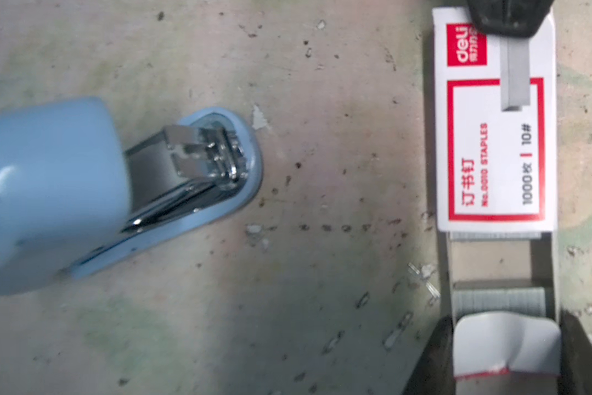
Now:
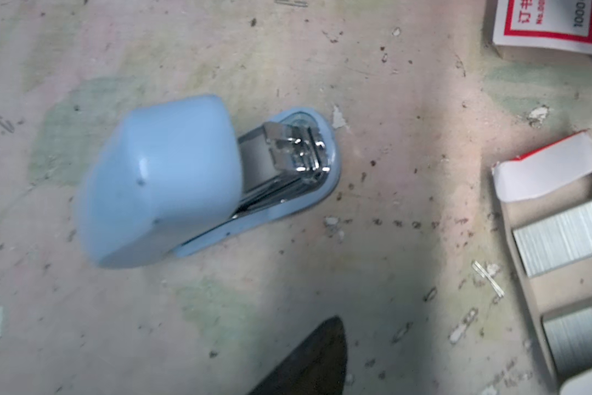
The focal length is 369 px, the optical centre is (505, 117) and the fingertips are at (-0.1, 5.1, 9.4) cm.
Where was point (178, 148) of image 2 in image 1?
[46, 159]
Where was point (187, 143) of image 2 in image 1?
[58, 153]
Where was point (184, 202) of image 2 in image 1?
[54, 220]
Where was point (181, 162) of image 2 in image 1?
[49, 175]
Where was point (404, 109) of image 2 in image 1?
[331, 106]
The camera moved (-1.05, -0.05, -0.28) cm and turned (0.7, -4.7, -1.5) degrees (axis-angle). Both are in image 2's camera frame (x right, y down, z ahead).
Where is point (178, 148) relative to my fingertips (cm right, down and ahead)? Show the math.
In image 1: (46, 159)
Lens distortion: small
With the camera's turn undone = (46, 159) rotated by (-0.7, 4.7, 1.5) degrees = (115, 149)
Parallax in x = 115 - 178 = -63 px
Pixels from centre = 115 - 505 = -390 px
Depth = (focal length · move right - pixels from centre · move ahead) / parallax = (369 · (-1.05) - (-390) · (-0.28)) / (-63) = (-387.45 - 109.2) / (-63) = -496.65 / (-63) = 7.9 cm
Right of the camera = (x - centre x) · depth / focal length = (178 - 505) · 7.9 / 369 = -7.0 cm
Down from the camera = (y - centre y) · depth / focal length = (148 - 117) · 7.9 / 369 = 0.7 cm
Offset = (right, down, depth) - fingertips = (-7.0, 0.7, 7.9) - (-0.1, 5.1, 9.4) = (-6.9, -4.4, -1.5) cm
Between the fingers? no
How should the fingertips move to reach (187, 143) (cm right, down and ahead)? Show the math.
In image 1: (58, 153)
Lens distortion: small
With the camera's turn undone = (58, 153) rotated by (-0.7, 4.7, 1.5) degrees = (125, 144)
Parallax in x = 125 - 187 = -62 px
Pixels from centre = 125 - 505 = -380 px
Depth = (focal length · move right - pixels from centre · move ahead) / parallax = (369 · (-1.05) - (-380) · (-0.28)) / (-62) = (-387.45 - 106.4) / (-62) = -493.85 / (-62) = 8.0 cm
Right of the camera = (x - centre x) · depth / focal length = (187 - 505) · 8.0 / 369 = -6.9 cm
Down from the camera = (y - centre y) · depth / focal length = (143 - 117) · 8.0 / 369 = 0.6 cm
Offset = (right, down, depth) - fingertips = (-6.9, 0.6, 8.0) - (-0.1, 5.1, 9.4) = (-6.8, -4.5, -1.4) cm
Between the fingers? no
